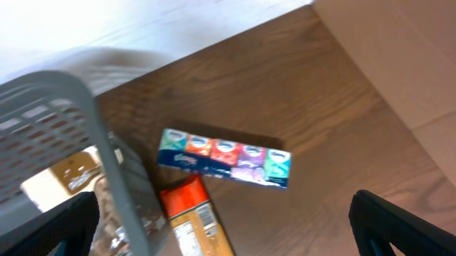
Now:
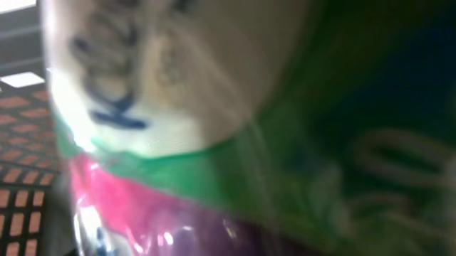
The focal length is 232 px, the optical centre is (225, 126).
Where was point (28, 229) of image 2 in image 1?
out of view
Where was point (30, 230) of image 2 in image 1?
out of view
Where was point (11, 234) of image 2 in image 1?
out of view
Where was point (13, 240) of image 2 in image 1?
out of view
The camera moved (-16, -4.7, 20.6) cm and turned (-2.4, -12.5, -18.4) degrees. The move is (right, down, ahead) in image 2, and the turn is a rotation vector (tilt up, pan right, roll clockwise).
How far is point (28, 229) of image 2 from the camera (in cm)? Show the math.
Same point in image 1: out of view, so can't triangulate
Depth by eye ≈ 31.1 cm
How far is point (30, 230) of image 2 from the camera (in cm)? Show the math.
Same point in image 1: out of view, so can't triangulate
Depth by eye ≈ 31.3 cm
